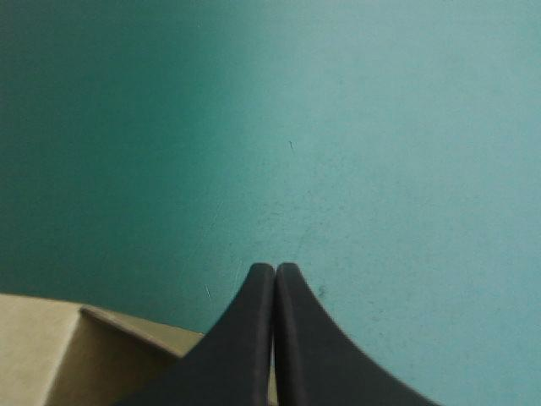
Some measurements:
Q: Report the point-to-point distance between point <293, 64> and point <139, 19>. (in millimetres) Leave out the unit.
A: 202
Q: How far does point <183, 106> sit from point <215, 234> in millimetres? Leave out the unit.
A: 151
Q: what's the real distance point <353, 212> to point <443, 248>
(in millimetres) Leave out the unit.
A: 79
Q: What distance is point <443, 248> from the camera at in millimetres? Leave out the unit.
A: 352
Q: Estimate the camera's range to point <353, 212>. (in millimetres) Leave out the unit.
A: 375
